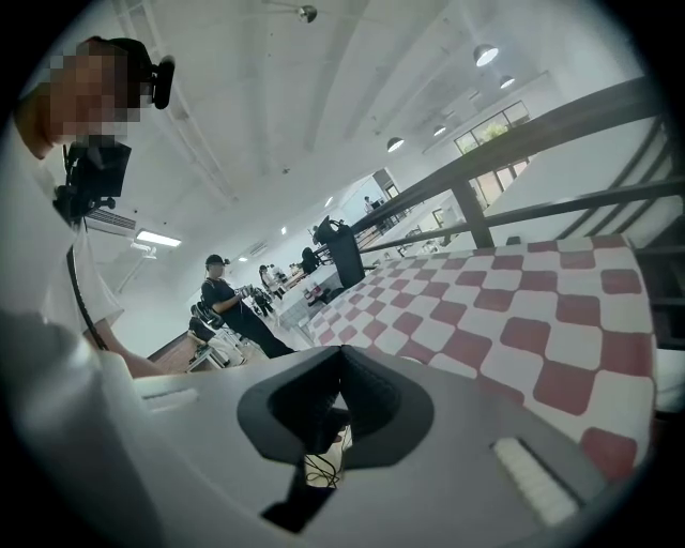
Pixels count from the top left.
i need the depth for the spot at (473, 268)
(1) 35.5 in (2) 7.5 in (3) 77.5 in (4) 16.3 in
4
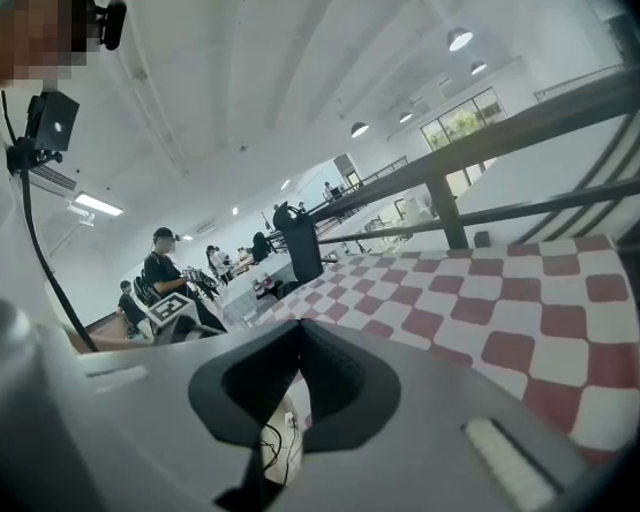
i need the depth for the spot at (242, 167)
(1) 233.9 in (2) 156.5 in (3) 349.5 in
2
